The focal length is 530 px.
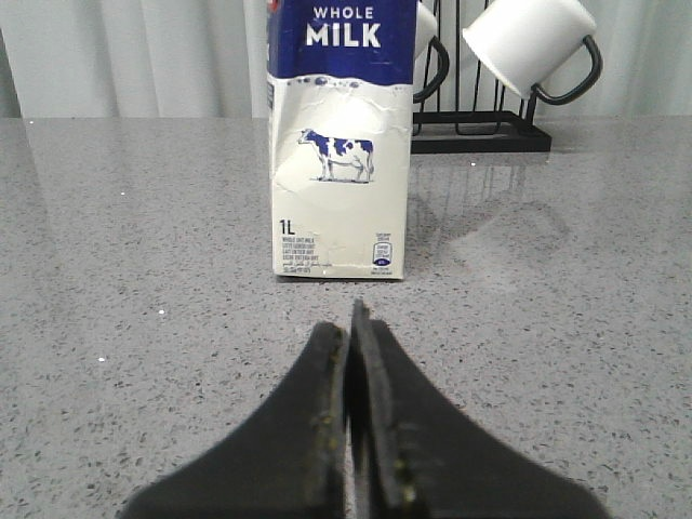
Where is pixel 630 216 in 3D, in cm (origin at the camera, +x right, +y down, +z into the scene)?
(20.6, -1.5, 38.9)

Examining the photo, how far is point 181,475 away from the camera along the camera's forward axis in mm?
60

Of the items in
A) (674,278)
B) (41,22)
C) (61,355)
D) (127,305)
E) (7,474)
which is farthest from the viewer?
(41,22)

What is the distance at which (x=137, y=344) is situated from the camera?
25.1 cm

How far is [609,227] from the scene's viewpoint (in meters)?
0.371

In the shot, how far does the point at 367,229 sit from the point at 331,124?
59 mm

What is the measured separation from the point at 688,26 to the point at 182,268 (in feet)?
2.197

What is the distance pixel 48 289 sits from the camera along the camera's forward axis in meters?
0.298

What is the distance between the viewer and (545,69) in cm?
49.0

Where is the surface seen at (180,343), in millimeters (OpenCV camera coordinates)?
(-78, 50, 252)

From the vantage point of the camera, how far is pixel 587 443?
7.73 inches

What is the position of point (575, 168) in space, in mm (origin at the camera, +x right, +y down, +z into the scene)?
(210, -64, 491)

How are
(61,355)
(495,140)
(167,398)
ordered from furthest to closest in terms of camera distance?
(495,140) > (61,355) > (167,398)

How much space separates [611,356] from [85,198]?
15.12 inches

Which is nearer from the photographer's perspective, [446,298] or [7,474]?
[7,474]

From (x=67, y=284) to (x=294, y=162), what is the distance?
148 millimetres

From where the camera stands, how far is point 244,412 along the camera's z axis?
0.693 ft

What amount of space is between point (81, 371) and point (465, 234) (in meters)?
0.242

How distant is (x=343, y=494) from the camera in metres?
0.082

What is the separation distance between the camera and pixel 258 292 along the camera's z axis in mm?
293

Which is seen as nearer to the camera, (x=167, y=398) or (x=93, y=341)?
(x=167, y=398)

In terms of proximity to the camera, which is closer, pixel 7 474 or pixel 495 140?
pixel 7 474

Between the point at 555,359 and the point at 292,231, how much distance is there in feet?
0.468
